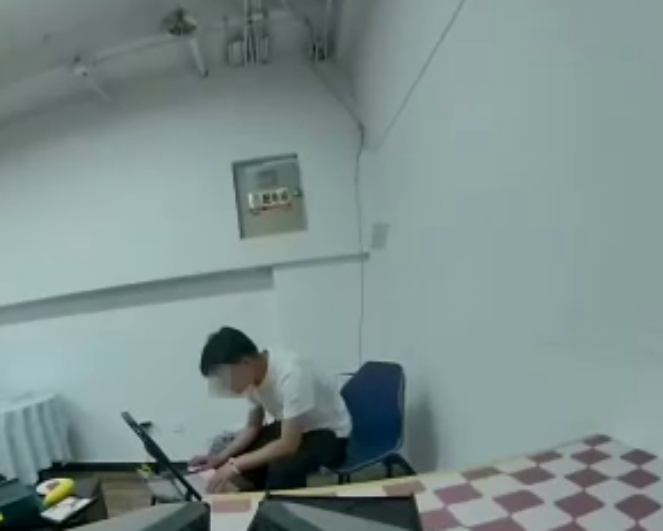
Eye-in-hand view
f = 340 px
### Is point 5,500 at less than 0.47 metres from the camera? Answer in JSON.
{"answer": false}

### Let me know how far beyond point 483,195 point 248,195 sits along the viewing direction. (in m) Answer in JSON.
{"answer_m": 1.08}

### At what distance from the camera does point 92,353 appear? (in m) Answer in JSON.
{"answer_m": 2.11}

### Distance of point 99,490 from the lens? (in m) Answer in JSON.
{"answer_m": 1.00}

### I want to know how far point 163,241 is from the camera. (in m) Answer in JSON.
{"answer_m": 2.25}

